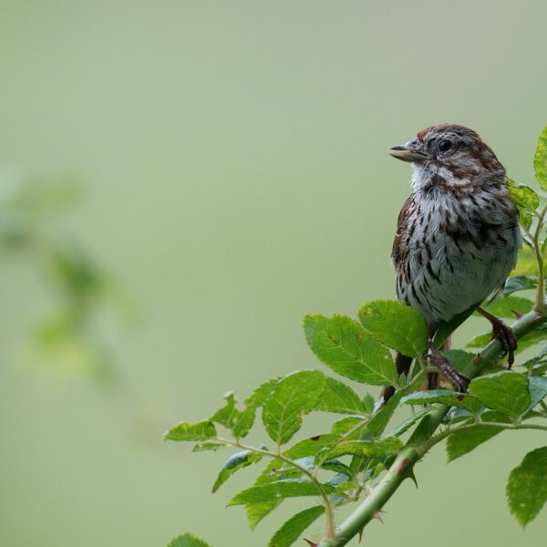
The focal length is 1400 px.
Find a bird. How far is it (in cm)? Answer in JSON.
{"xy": [454, 238], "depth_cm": 45.1}
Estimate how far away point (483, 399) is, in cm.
30.3
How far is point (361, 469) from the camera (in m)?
0.31
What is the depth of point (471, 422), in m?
0.32
